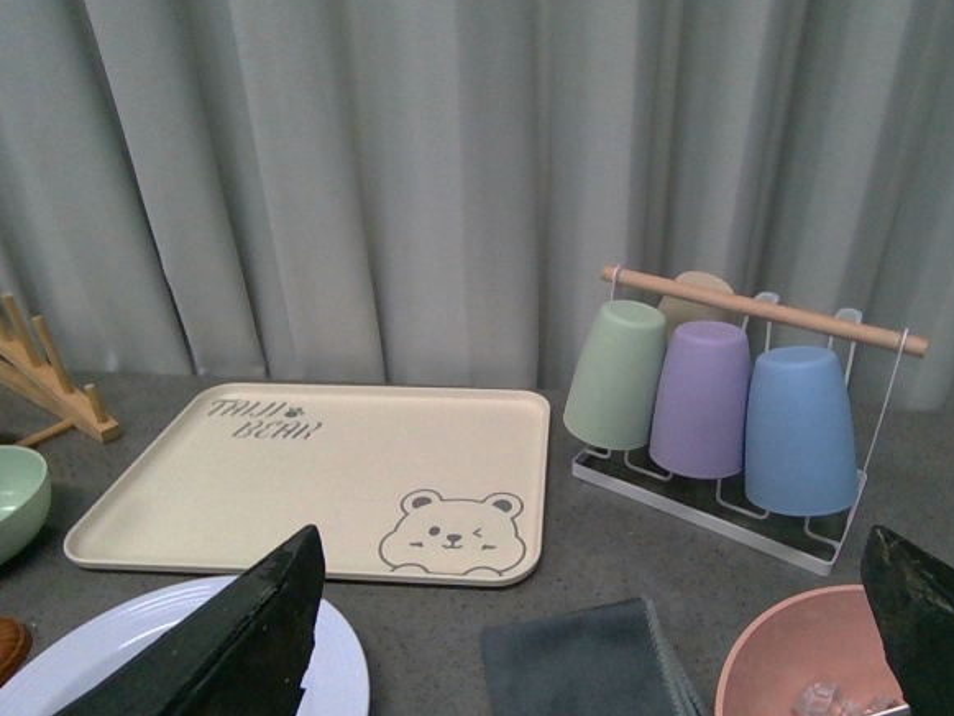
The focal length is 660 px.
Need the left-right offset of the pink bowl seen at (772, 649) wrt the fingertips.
Right: 123 mm.

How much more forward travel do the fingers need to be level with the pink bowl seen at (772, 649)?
158 mm.

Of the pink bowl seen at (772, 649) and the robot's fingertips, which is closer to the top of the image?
The robot's fingertips.

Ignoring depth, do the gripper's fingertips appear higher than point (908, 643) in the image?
Yes.

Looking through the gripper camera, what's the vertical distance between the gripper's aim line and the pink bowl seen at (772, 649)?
Down: 222 mm.

